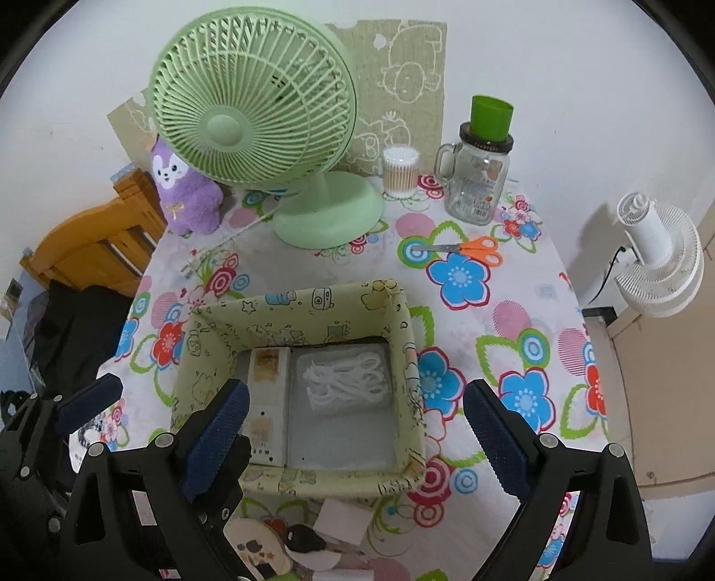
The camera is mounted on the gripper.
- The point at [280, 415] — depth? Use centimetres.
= 23.7
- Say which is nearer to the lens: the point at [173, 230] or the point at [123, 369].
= point at [123, 369]
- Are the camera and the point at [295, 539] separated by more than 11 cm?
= yes
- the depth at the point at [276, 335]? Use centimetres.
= 25.9
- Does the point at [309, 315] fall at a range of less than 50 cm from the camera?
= yes
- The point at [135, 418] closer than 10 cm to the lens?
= no
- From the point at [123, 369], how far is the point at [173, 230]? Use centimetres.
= 26.9
